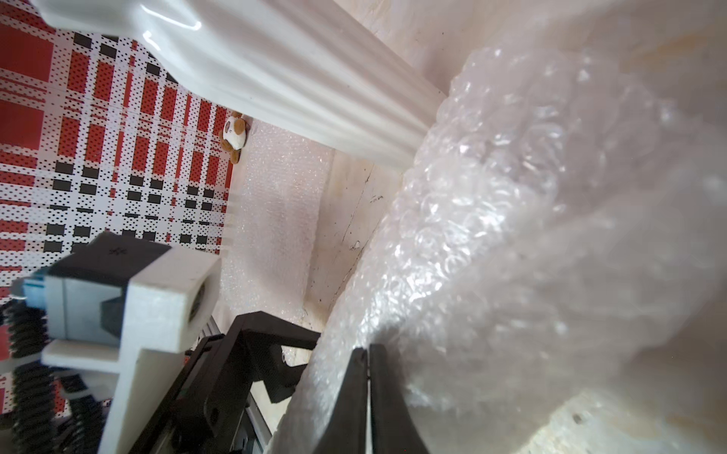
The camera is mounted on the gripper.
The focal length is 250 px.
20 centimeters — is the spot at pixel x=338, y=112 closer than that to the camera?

yes

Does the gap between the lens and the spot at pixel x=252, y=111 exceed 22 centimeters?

no

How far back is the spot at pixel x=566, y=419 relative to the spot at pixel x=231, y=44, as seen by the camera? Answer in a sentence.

Compared with the spot at pixel x=231, y=44, the spot at pixel x=566, y=419 is farther from the lens by 2.8 centimeters.

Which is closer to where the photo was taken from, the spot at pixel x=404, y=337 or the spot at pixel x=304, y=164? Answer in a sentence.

Comparing the spot at pixel x=404, y=337 with the spot at pixel x=304, y=164, the nearer to the camera is the spot at pixel x=404, y=337.

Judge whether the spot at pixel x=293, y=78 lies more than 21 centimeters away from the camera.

no

